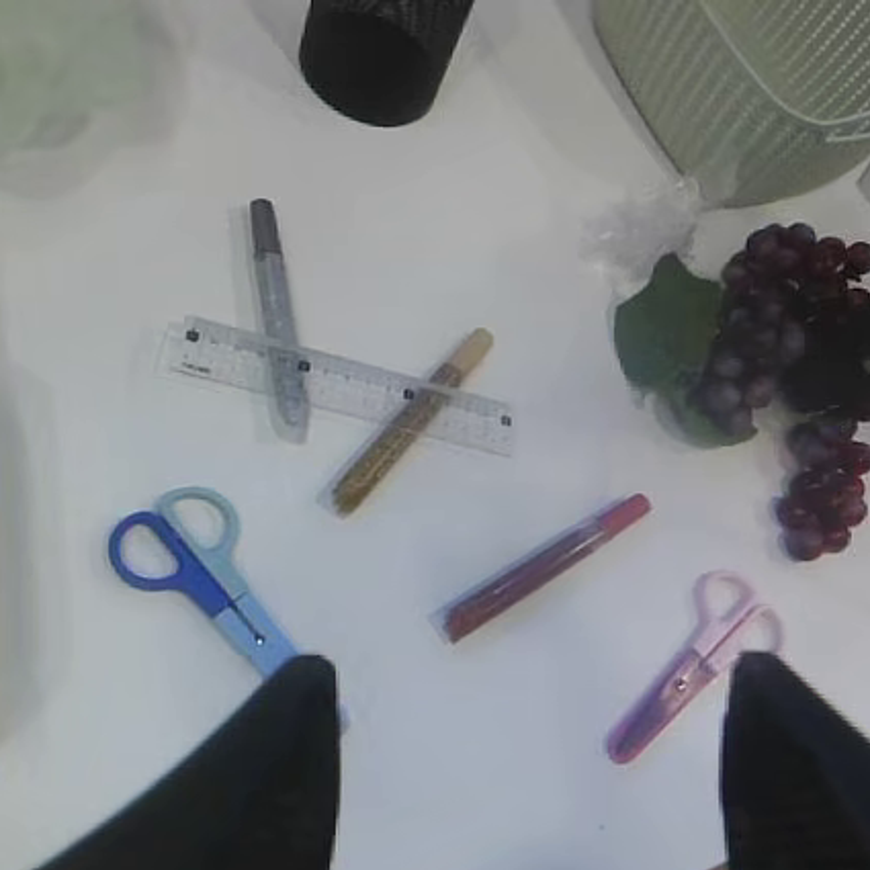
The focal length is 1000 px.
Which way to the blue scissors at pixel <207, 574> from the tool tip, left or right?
Left.
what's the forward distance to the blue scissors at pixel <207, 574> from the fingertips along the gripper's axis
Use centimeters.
27 centimeters.
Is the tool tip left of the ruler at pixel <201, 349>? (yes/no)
No.
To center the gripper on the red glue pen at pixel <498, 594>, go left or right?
Left.
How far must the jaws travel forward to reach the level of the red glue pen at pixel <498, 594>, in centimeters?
30 centimeters.
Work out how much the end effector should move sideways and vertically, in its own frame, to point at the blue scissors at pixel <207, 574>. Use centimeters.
Left: 13 centimeters, then down: 12 centimeters.
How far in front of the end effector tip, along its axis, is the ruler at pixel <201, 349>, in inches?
13 inches.
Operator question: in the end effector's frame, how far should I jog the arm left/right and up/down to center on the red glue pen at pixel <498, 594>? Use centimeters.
Left: 1 centimeter, then down: 15 centimeters.
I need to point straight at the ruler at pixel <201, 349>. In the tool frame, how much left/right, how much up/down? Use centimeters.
It's 14 centimeters left and 4 centimeters down in the gripper's frame.
